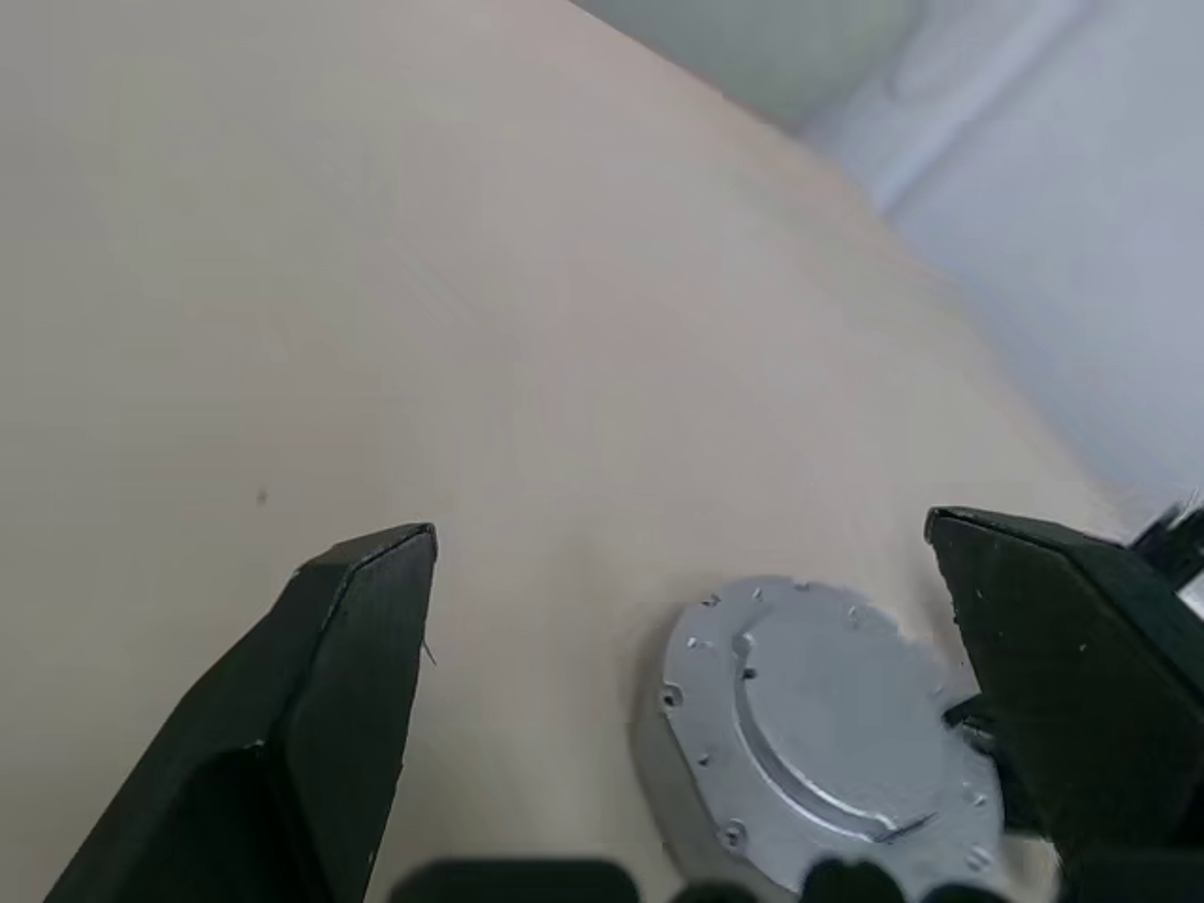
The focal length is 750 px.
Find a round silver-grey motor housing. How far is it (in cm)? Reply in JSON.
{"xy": [796, 747], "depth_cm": 17.0}
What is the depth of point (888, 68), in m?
1.026
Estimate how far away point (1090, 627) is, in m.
0.070
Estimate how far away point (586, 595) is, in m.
0.204
